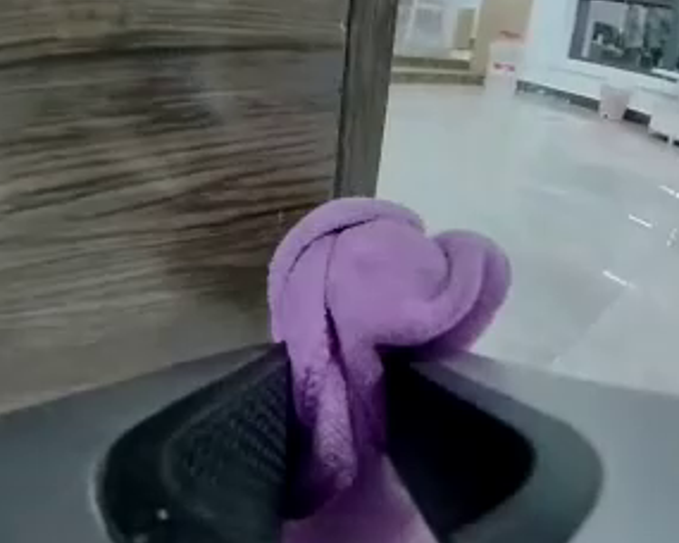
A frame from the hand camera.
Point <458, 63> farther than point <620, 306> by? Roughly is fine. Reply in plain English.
The camera's distance to point <458, 63> is greater than its distance to point <620, 306> by 2.5m.
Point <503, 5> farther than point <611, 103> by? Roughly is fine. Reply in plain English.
The camera's distance to point <503, 5> is greater than its distance to point <611, 103> by 0.5m.
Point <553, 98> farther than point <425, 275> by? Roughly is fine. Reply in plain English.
The camera's distance to point <553, 98> is greater than its distance to point <425, 275> by 2.6m.
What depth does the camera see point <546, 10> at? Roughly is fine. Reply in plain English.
The estimated depth of point <546, 10> from the camera is 2.4m.
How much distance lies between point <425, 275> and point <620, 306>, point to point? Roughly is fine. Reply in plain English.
As the crow flies, point <425, 275> to point <620, 306> is 0.7m.
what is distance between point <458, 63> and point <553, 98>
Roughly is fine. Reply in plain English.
Point <553, 98> lies at a distance from point <458, 63> of about 1.0m.
